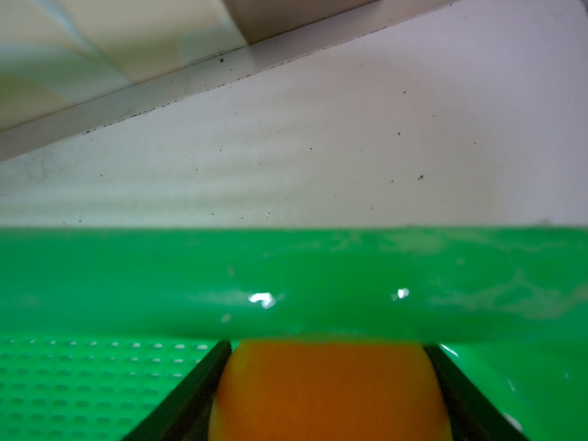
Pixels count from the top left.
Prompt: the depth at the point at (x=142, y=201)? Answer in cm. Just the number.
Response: 15.8

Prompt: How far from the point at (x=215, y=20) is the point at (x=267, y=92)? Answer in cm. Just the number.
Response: 4.8

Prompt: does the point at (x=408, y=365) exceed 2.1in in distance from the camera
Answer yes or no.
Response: Yes

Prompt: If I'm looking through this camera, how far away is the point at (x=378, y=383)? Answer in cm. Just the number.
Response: 6.5

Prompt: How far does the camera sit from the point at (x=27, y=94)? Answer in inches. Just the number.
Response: 6.8

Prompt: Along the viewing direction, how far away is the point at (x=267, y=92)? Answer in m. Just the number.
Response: 0.161

